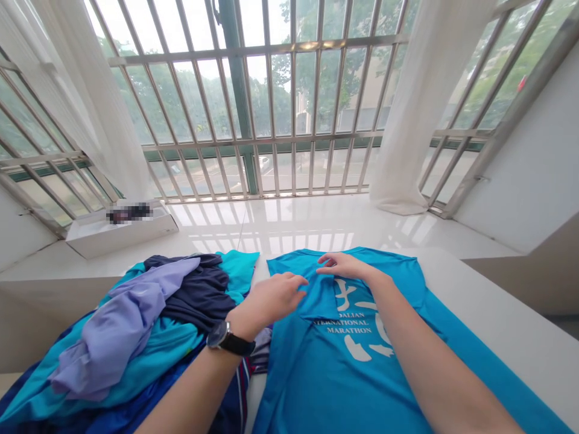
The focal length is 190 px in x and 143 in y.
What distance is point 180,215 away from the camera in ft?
4.021

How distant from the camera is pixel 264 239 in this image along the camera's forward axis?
1.479 metres

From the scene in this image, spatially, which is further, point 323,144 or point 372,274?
point 323,144

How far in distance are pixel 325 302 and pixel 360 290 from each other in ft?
0.300

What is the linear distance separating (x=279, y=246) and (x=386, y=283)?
3.969ft

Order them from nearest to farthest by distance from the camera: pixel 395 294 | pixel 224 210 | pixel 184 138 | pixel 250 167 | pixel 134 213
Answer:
pixel 395 294
pixel 134 213
pixel 184 138
pixel 250 167
pixel 224 210

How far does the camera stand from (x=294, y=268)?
0.503 meters

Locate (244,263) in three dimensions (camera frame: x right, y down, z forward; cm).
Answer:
(-12.8, 17.2, 50.8)

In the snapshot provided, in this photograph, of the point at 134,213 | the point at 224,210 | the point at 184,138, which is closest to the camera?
the point at 134,213

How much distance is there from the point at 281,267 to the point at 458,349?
13.90 inches

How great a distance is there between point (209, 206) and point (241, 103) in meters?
0.774

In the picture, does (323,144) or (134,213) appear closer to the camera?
(134,213)

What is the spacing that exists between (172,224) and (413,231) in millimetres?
1273

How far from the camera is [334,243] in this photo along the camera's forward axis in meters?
1.557

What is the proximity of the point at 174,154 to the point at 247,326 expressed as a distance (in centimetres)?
108.5

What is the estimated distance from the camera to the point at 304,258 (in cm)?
54.0

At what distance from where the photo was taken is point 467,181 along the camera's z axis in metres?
0.795

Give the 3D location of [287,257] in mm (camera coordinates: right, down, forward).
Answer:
(-9, 156, 542)

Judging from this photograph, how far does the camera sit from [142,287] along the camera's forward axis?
345 millimetres

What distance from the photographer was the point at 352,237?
1458 mm

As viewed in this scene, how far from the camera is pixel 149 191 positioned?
39.22 inches

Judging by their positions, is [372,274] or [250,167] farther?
[250,167]

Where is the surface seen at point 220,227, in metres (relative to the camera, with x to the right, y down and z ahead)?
(-0.536, 0.110, 1.384)
